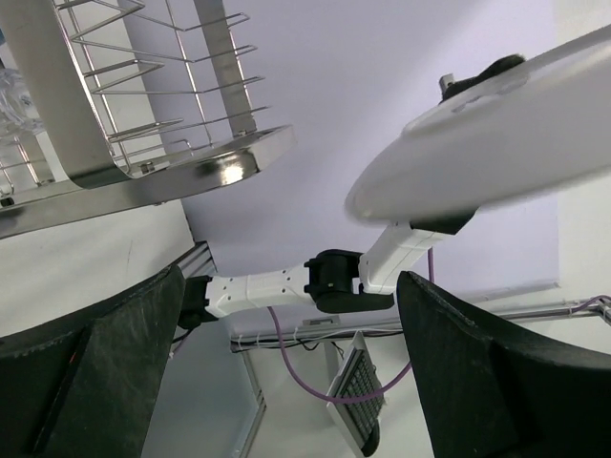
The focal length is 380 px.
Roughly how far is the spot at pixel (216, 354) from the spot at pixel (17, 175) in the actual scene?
The distance is about 62.7 cm.
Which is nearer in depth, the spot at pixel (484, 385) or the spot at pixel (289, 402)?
Looks like the spot at pixel (484, 385).
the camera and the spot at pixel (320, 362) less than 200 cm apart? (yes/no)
yes
